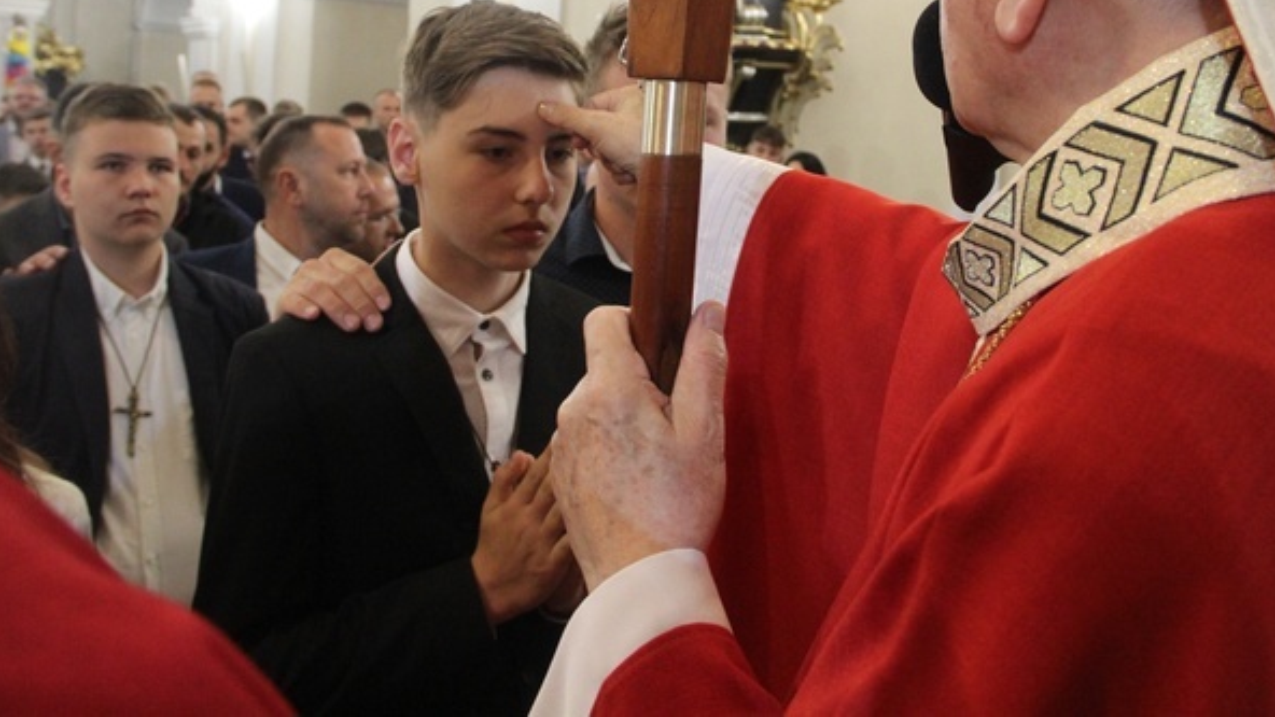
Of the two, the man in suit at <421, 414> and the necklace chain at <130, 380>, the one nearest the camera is the man in suit.
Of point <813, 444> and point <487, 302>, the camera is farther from point <487, 302>.
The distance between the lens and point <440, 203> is 2.19 metres.
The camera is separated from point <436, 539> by 2.01 metres.
